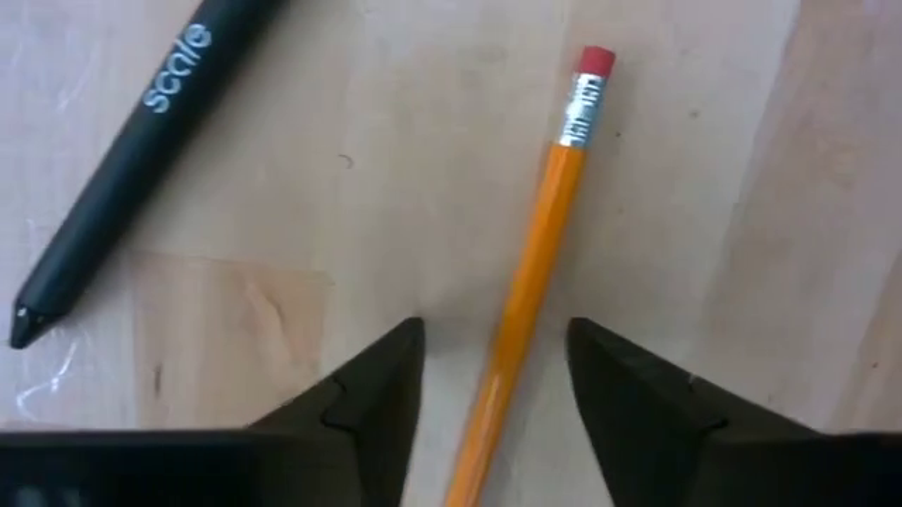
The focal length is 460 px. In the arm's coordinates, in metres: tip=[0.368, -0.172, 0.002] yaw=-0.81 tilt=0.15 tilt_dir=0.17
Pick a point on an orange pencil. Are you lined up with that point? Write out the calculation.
Orange pencil: at (529, 289)
Spot straight below the gripper: (497, 337)
Error right in the picture: about 0.005 m
Error up in the picture: about 0.014 m
Picture right, in the arm's axes = (cos(yaw), sin(yaw)) = (cos(-0.81), sin(-0.81)) = (0.689, -0.724)
Picture up, in the arm's axes = (-sin(yaw), cos(yaw)) = (0.724, 0.689)
Move = error right * picture right + error up * picture up = 0.005 * (0.689, -0.724) + 0.014 * (0.724, 0.689) = (0.014, 0.006) m
Goal = tip + move = (0.368, -0.172) + (0.014, 0.006) = (0.382, -0.166) m
Length of the move = sqrt(0.014^2 + 0.006^2) = 0.015 m
Lined up (within 0.02 m)? 0.015 < 0.02, so yes
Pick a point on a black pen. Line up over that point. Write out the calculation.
Black pen: at (120, 155)
Spot straight below the gripper: (497, 337)
Error right in the picture: about -0.072 m
Error up in the picture: about 0.043 m
Picture right, in the arm's axes = (cos(yaw), sin(yaw)) = (cos(-0.81), sin(-0.81)) = (0.689, -0.724)
Picture up, in the arm's axes = (-sin(yaw), cos(yaw)) = (0.724, 0.689)
Move = error right * picture right + error up * picture up = -0.072 * (0.689, -0.724) + 0.043 * (0.724, 0.689) = (-0.018, 0.082) m
Goal = tip + move = (0.368, -0.172) + (-0.018, 0.082) = (0.350, -0.090) m
Length of the move = sqrt((-0.018)^2 + 0.082^2) = 0.084 m
Lined up before the move (within 0.02 m)? 0.084 >= 0.02, so no
